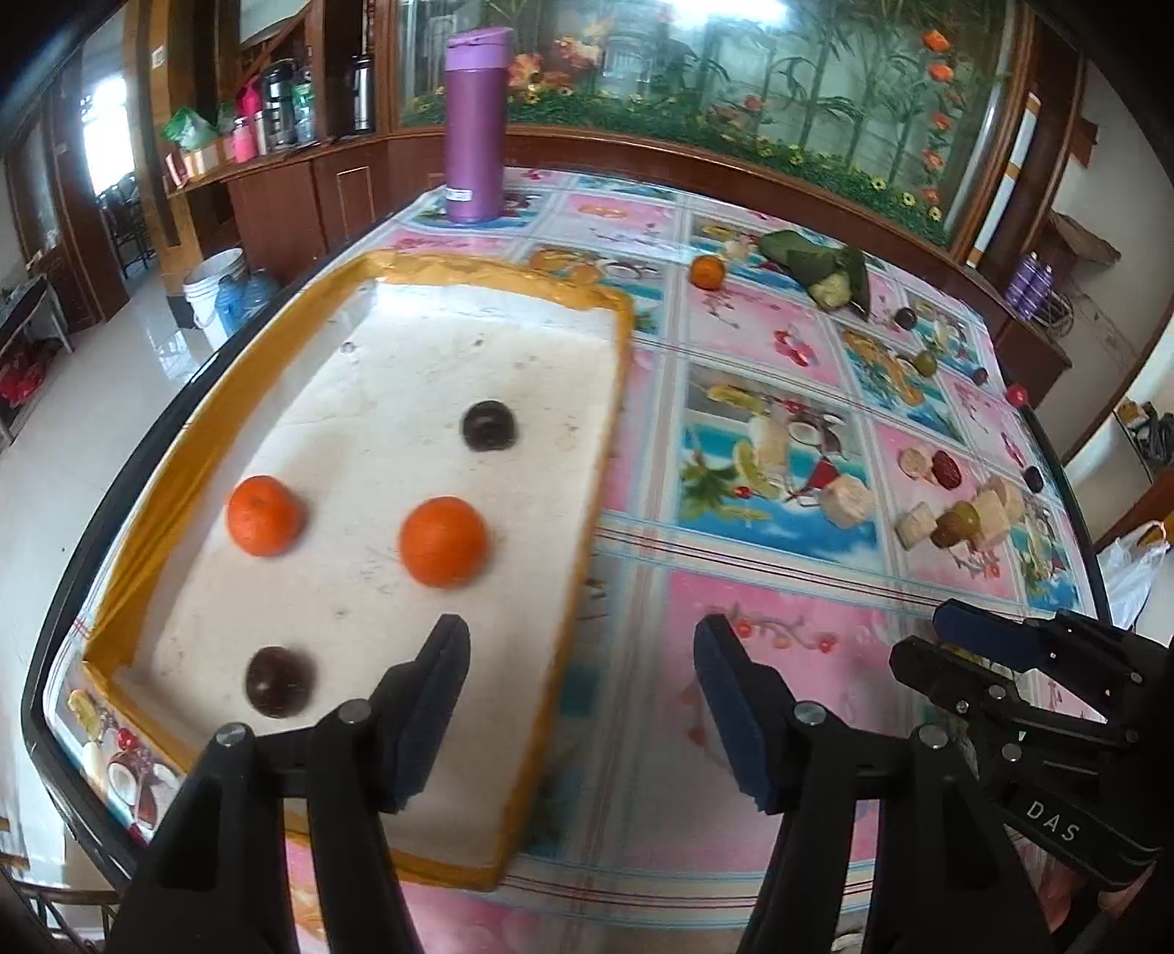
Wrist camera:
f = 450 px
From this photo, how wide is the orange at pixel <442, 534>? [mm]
33 mm
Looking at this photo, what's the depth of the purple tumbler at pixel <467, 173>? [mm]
345 mm
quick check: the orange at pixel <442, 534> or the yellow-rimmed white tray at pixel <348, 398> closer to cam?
The orange
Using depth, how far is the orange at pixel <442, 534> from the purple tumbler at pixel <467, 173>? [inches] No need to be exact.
15 in
